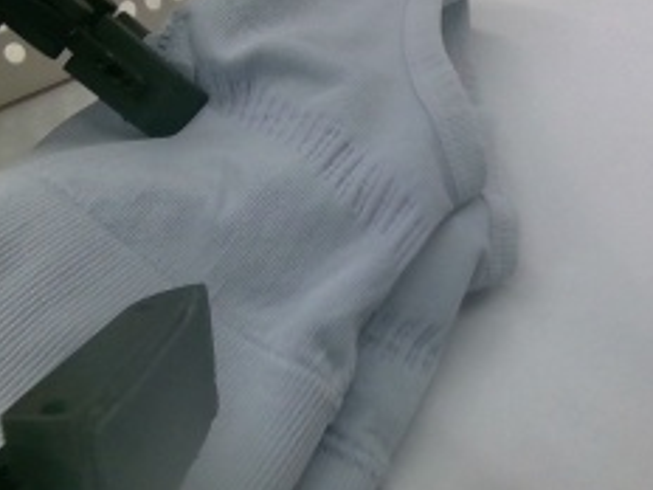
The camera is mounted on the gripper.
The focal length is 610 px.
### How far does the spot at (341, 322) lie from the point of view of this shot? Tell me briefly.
Looking through the camera, the spot at (341, 322) is about 161 millimeters away.

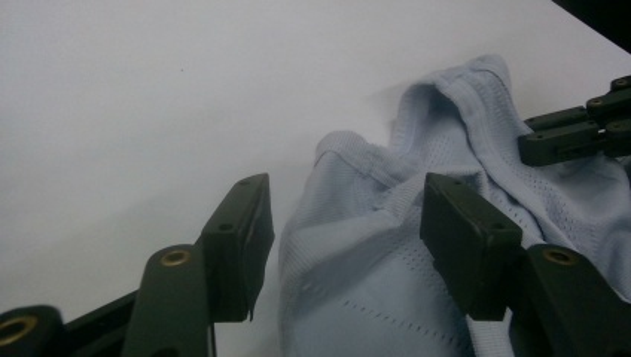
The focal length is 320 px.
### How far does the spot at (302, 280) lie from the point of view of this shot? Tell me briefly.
Looking through the camera, the spot at (302, 280) is about 112 millimeters away.

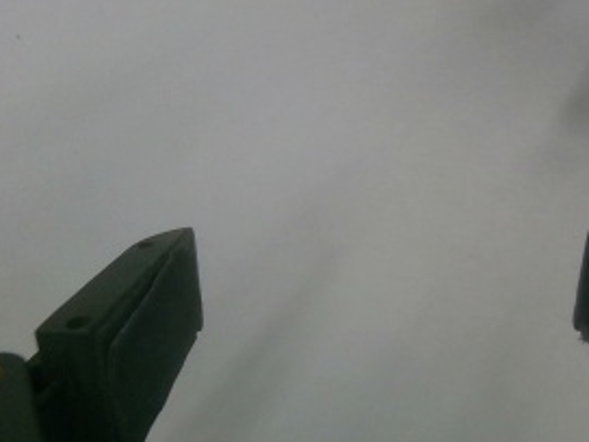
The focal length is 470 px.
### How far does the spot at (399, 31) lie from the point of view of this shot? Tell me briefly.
Looking through the camera, the spot at (399, 31) is about 251 millimeters away.

